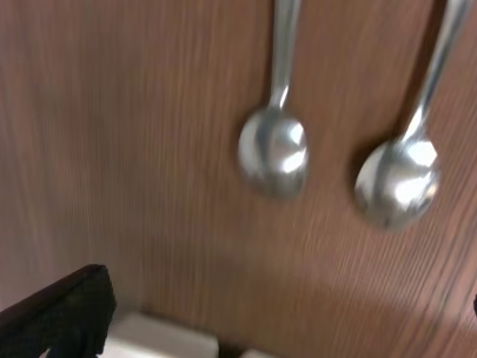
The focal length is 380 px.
<question>How far are the fingers' ends from the shiny metal utensil at 273,152 (cm)? A rough figure will do. Spell it out.</question>
<answer>fourteen centimetres</answer>
<question>How deep is the spoon at 399,174 relative to the fingertips, in the gripper's pointing direction (cm)? A rough figure will do. Spell it out.</question>
<answer>twelve centimetres</answer>
<question>Looking at the image, does the spoon at 399,174 sit to the right of the end effector?</question>
<answer>yes</answer>
